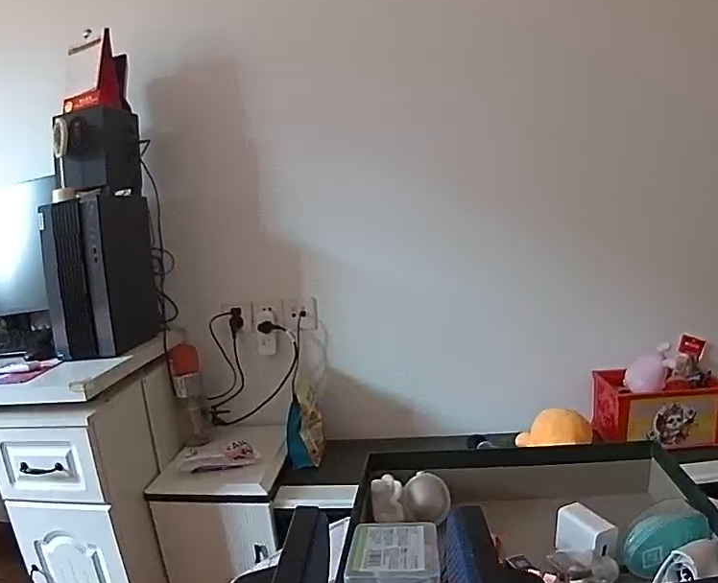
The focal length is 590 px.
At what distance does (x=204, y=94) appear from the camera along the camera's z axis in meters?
1.50

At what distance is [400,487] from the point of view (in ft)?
1.53

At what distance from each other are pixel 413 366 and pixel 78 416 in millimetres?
837

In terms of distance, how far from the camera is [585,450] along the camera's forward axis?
504mm

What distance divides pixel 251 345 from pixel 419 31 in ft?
3.07

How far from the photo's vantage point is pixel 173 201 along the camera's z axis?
5.001 ft

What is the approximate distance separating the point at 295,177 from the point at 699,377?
1.17 meters

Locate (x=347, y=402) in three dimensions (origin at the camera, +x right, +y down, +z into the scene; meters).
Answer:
(-0.030, 0.290, 1.535)

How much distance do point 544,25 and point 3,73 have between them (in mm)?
1602

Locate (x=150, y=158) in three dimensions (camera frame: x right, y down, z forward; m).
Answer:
(-0.566, -0.373, 1.519)

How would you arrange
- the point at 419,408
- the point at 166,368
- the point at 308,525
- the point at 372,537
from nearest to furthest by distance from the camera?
the point at 308,525 → the point at 372,537 → the point at 166,368 → the point at 419,408

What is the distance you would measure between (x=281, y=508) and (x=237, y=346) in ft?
1.60

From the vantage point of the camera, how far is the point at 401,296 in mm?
1500

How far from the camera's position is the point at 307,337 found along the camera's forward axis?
1528 millimetres

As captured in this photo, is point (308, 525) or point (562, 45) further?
point (562, 45)

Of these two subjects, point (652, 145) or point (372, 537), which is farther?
point (652, 145)

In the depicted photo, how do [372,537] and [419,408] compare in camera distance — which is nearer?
[372,537]

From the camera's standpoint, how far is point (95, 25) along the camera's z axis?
1505 millimetres

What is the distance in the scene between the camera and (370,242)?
1494 millimetres

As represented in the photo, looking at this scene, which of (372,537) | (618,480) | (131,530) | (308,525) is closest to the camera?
(308,525)

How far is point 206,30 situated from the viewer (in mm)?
1480

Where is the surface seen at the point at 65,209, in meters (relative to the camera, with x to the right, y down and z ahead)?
(-0.647, -0.198, 1.192)

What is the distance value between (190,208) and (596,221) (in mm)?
1060
